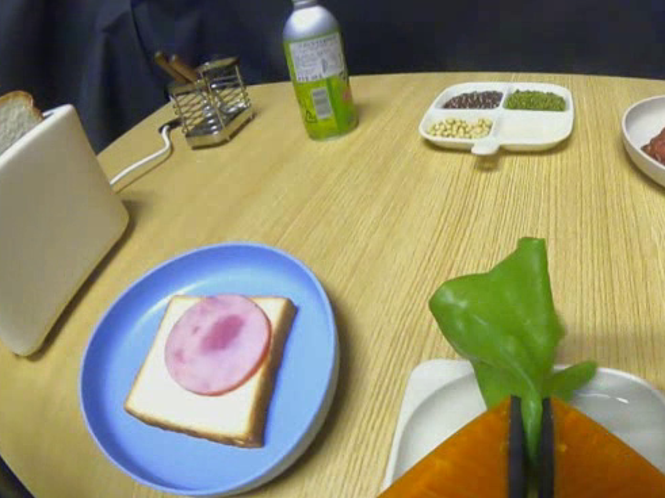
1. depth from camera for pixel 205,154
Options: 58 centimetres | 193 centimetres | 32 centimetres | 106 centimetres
58 centimetres
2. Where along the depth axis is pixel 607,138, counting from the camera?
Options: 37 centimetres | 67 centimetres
37 centimetres
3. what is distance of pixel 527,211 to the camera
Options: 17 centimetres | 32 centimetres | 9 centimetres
32 centimetres
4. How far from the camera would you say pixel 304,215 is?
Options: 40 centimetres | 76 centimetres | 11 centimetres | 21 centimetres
40 centimetres
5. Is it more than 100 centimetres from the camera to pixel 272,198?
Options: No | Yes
No
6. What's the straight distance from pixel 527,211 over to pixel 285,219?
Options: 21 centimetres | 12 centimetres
21 centimetres
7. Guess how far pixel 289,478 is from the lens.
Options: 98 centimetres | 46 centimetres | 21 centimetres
21 centimetres
